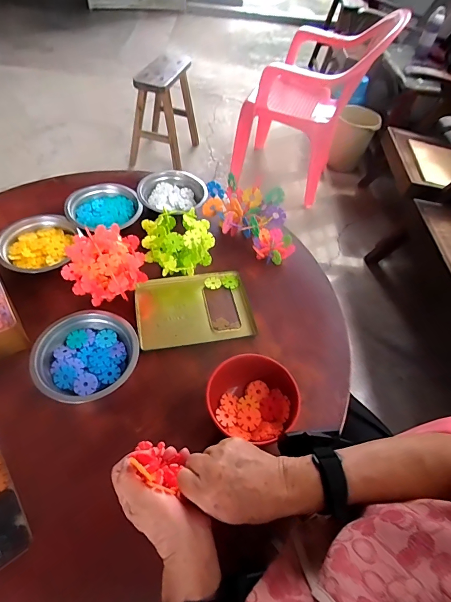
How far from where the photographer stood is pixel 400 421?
1.01 metres

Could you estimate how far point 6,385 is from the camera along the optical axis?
1.627ft

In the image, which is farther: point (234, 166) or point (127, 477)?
point (234, 166)

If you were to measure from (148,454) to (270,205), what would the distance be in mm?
515

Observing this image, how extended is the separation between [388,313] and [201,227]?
0.91 metres

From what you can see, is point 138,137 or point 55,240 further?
point 138,137

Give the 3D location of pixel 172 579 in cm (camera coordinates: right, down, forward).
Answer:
(-4.7, 24.6, 31.3)

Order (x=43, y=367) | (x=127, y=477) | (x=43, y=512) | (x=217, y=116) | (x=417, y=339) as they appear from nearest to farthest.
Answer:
(x=127, y=477)
(x=43, y=512)
(x=43, y=367)
(x=417, y=339)
(x=217, y=116)

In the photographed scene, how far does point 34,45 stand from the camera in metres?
2.13

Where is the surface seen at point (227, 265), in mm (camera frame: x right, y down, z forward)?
(3, -69, 697)

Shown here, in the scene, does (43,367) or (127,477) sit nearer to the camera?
(127,477)

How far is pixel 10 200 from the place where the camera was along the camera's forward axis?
736 mm

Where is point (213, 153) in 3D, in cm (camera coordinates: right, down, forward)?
(-5.9, -73.1, 175.5)

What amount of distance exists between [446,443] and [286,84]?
1.50m

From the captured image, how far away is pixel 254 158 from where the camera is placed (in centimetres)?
172.0

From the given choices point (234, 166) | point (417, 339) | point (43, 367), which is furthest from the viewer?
point (234, 166)

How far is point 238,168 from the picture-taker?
1512 mm

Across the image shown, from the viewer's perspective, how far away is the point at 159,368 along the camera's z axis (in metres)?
0.55

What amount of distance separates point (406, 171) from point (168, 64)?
103.6 cm

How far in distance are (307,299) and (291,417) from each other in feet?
0.80

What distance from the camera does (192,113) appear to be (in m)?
1.65

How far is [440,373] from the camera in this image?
42.64 inches

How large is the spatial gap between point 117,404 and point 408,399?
889 millimetres
